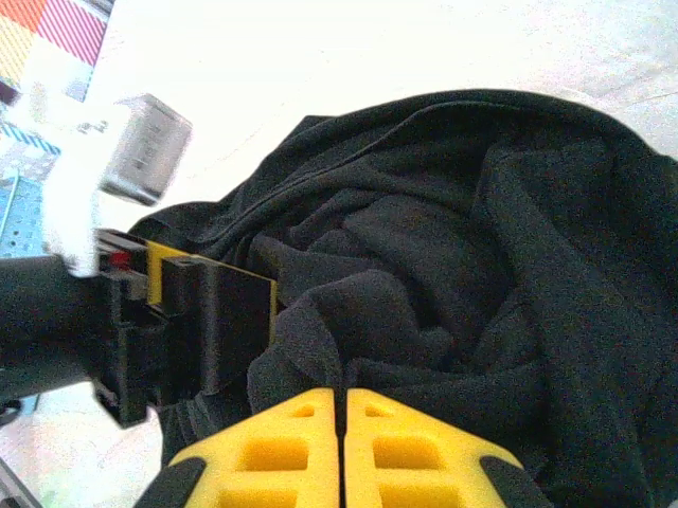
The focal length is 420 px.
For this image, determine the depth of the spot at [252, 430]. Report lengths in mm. 72
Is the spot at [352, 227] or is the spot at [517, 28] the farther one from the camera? spot at [517, 28]
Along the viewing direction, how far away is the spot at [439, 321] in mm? 163
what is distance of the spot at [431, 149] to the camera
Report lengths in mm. 201
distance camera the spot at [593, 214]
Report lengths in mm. 164
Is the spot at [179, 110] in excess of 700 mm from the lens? No.
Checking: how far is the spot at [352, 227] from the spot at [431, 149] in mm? 54
